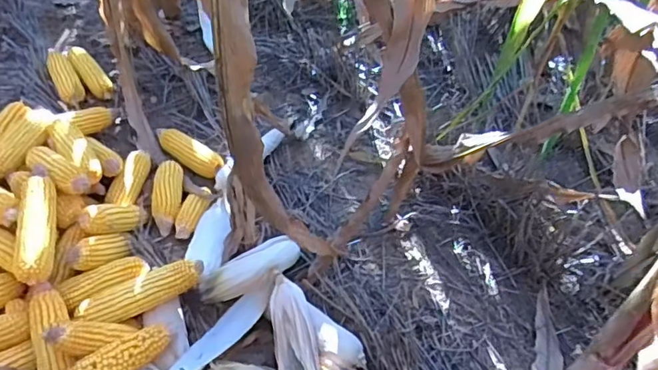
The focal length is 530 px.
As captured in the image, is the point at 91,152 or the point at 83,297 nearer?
the point at 83,297

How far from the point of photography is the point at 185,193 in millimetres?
1050

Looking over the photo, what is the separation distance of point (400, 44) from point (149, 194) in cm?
59.3

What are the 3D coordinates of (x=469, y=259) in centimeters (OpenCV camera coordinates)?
(28.0, 14.9, 105.2)

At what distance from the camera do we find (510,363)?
2.889 ft

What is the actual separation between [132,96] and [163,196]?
0.846 feet

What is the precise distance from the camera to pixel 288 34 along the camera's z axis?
150.9 cm

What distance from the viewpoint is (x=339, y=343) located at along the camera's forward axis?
851 mm

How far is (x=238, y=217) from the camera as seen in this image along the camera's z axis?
92.4 centimetres

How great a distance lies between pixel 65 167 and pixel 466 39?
97.3cm

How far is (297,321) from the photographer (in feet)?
2.634

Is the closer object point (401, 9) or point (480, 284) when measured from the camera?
point (401, 9)

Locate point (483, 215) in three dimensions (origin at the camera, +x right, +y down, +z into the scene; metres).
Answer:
(0.318, 0.064, 1.091)

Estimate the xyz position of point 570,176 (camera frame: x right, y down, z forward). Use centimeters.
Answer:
(57.7, -2.1, 126.5)

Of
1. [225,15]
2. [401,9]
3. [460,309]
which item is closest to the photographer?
[225,15]

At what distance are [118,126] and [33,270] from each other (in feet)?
1.602

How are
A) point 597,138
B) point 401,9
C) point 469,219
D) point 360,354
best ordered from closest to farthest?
point 401,9 → point 360,354 → point 469,219 → point 597,138

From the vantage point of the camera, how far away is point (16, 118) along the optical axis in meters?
1.020

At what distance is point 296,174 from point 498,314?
1.557 feet

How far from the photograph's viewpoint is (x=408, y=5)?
724 mm

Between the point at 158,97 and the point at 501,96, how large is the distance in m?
0.858

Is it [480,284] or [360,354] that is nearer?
[360,354]

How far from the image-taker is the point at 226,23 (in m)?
0.539
